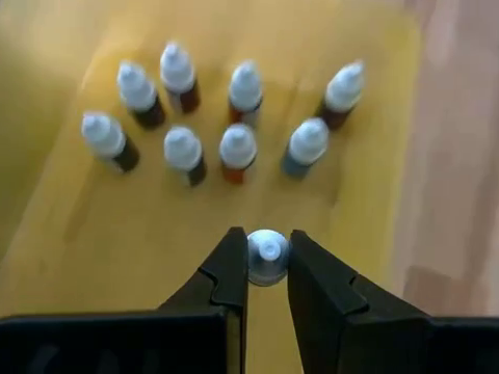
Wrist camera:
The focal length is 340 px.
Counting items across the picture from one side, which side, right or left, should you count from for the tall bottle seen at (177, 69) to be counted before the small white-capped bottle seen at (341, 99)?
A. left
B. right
A
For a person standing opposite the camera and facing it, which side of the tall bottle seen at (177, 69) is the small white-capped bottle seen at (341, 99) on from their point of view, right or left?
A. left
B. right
A
